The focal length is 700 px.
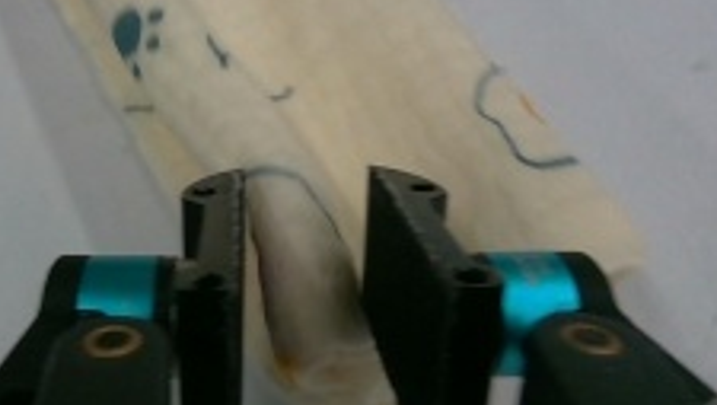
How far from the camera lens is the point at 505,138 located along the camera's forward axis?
11.7cm

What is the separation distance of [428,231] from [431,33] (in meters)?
0.062

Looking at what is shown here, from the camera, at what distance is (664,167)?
142mm

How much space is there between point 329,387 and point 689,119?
9.2 cm

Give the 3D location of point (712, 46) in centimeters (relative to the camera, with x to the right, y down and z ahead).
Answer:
(7.0, -3.2, 15.4)

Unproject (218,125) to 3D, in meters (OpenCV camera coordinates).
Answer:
(-0.024, -0.013, 0.115)

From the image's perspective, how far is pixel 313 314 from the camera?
98mm

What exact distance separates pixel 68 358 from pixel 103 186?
9.4cm

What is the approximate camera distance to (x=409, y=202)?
0.091 meters

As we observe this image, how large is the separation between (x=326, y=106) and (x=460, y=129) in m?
0.025

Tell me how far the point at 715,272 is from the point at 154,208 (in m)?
0.105

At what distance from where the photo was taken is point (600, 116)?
14.8cm

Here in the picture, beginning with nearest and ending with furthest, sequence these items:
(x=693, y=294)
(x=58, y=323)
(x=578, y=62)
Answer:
(x=58, y=323)
(x=693, y=294)
(x=578, y=62)

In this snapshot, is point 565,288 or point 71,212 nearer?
point 565,288

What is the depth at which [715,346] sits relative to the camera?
0.411 feet

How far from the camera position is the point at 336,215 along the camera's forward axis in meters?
0.109

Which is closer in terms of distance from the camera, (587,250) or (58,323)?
(58,323)

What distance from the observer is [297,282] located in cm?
9.9

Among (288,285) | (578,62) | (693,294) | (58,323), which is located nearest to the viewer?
(58,323)

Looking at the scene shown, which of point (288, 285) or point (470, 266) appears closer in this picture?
point (470, 266)

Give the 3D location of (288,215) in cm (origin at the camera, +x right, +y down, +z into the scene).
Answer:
(-1.1, 0.2, 10.3)

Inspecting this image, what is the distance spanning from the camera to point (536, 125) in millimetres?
127

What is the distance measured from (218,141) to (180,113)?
0.041ft
